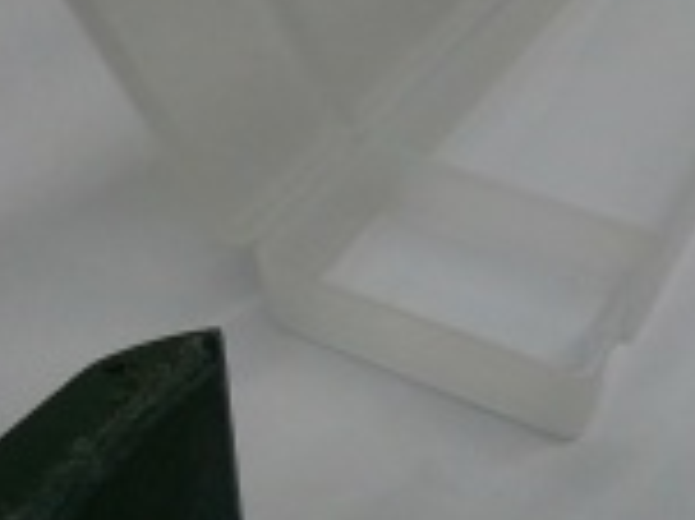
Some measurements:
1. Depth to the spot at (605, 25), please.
about 29.2cm
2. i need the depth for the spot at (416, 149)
about 25.1cm
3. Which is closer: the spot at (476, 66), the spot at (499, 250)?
the spot at (499, 250)
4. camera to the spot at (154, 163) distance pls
about 26.7cm
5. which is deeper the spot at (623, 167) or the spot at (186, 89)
the spot at (623, 167)
